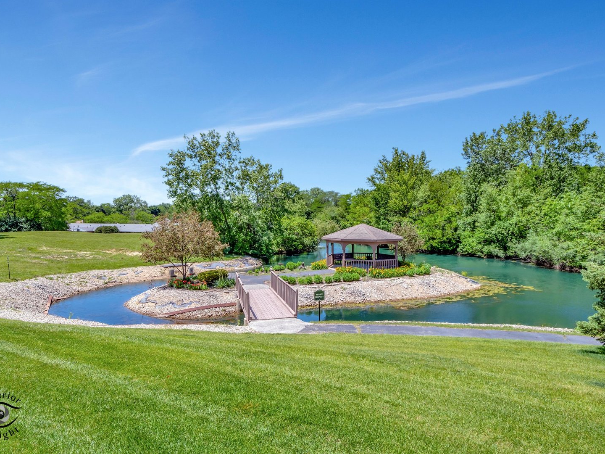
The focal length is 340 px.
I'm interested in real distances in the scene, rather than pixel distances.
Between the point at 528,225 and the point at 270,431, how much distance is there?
41.8 meters

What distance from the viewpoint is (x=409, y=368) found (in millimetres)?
6522

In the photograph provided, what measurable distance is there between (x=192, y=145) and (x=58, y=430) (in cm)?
3714

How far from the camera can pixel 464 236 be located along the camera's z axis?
142ft

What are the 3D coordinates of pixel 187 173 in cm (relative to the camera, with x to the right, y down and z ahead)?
(-1265, -583, 3702)

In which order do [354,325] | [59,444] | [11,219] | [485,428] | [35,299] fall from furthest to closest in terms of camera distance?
[11,219], [35,299], [354,325], [485,428], [59,444]

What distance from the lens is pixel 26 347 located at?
21.0ft

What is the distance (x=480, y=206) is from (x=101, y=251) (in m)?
44.2

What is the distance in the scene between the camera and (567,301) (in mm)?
19551

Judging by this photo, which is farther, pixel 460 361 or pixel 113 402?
pixel 460 361

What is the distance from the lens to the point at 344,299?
1982 centimetres

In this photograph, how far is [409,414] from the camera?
15.0 feet

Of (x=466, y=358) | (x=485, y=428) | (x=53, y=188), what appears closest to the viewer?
(x=485, y=428)

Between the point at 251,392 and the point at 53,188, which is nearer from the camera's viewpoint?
the point at 251,392

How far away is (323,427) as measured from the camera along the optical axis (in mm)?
4145

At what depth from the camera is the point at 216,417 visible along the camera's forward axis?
4262 mm

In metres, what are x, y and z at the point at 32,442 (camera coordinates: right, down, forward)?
(-2.82, 2.26, 3.52)

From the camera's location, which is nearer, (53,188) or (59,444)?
(59,444)

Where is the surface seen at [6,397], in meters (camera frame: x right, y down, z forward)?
(-3.81, 2.19, 4.33)

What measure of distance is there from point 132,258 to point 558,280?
1444 inches

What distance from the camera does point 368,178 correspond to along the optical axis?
59.7m

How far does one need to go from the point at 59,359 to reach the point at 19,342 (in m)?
1.73

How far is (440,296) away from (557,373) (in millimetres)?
14985
